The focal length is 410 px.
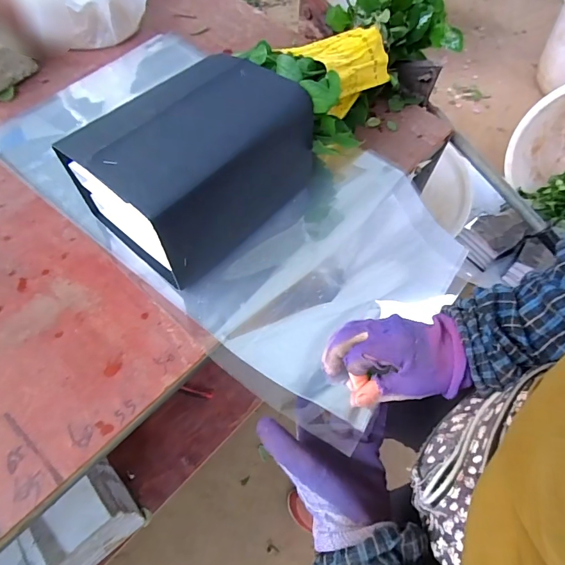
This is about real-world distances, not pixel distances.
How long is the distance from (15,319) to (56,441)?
0.134 meters

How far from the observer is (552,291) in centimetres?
32.4

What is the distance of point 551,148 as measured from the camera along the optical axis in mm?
1642

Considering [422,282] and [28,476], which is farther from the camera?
[422,282]

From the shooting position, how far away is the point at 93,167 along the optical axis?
1.146 feet

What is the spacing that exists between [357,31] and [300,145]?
0.651 ft

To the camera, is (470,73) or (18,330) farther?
(470,73)

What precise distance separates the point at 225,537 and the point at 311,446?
2.807 feet

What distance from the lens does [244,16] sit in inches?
26.49

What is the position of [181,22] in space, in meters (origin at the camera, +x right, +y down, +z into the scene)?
(-0.165, -0.424, 0.668)

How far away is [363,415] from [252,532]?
82.5cm

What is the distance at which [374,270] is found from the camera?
0.503m

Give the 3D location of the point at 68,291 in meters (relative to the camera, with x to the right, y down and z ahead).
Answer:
(-0.228, 0.010, 0.436)

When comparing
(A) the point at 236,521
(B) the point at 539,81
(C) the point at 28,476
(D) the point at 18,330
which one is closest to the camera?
(C) the point at 28,476

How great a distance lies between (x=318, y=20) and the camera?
0.631 meters

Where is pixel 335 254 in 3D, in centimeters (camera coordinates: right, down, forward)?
(6.4, -3.4, 49.8)

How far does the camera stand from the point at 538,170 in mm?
1629

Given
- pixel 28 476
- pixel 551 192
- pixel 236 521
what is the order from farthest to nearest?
pixel 551 192, pixel 236 521, pixel 28 476

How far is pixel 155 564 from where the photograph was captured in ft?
3.264

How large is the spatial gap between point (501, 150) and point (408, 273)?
150.8 cm

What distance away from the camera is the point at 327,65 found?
47.3 cm

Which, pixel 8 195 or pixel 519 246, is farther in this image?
pixel 519 246

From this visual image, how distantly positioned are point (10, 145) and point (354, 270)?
18.05 inches
